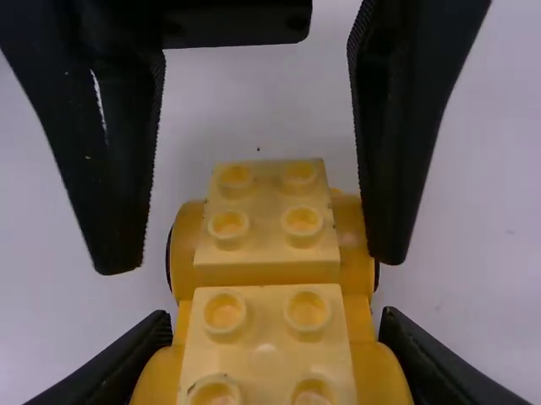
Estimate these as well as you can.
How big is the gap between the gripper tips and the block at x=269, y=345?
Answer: approximately 34 mm
